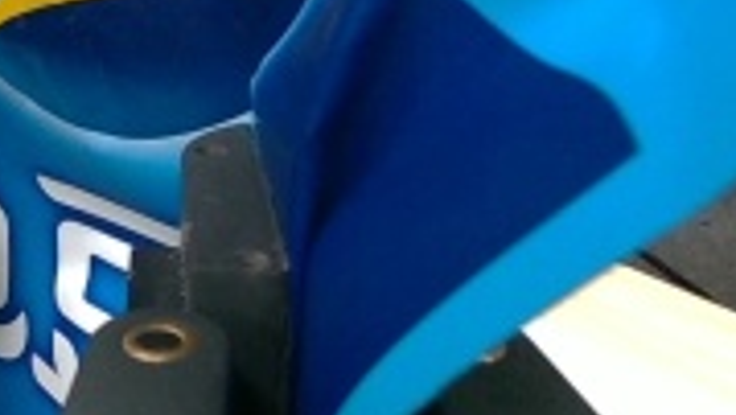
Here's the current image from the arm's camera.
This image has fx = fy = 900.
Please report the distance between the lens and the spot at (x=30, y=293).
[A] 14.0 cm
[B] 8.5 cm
[A] 14.0 cm
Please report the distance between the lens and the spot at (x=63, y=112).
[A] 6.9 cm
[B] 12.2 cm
[B] 12.2 cm
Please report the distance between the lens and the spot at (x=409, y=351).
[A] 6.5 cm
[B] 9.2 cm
[A] 6.5 cm
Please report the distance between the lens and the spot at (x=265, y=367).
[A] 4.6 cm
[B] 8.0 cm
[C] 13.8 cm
[B] 8.0 cm
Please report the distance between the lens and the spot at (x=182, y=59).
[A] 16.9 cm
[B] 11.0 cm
[B] 11.0 cm
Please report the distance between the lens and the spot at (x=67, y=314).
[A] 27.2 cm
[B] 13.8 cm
[B] 13.8 cm
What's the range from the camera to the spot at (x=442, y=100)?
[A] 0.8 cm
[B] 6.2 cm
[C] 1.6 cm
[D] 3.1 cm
[B] 6.2 cm
